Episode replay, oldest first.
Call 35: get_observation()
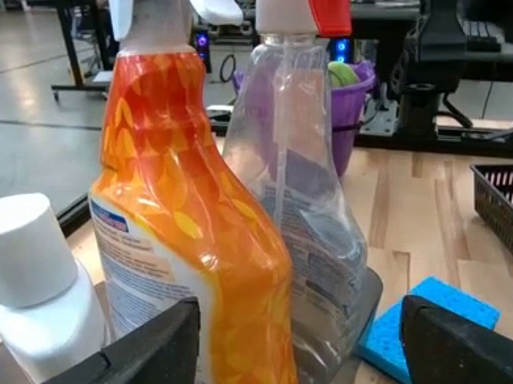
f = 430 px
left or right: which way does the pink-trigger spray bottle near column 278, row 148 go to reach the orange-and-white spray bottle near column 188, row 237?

left

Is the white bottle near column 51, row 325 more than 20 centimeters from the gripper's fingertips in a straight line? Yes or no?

no

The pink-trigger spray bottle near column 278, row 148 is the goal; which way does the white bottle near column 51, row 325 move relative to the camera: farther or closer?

farther

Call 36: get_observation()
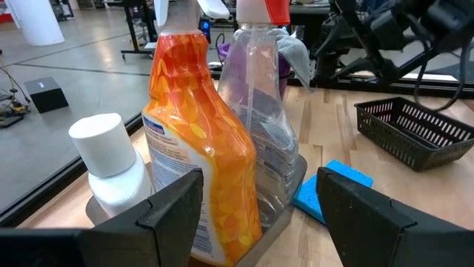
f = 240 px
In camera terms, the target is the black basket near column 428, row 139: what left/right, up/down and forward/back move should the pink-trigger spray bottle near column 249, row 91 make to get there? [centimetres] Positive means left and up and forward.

(-31.9, -4.7, +19.5)

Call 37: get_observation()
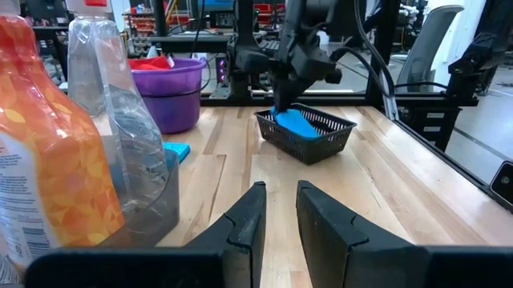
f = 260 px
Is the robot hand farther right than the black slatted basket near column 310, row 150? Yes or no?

no

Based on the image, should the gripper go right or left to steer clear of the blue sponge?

left

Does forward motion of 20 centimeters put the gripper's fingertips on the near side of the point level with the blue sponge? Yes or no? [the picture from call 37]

yes

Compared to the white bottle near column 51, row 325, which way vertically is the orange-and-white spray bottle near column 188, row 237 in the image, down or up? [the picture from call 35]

up

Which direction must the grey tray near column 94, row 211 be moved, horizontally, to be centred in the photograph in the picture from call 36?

right

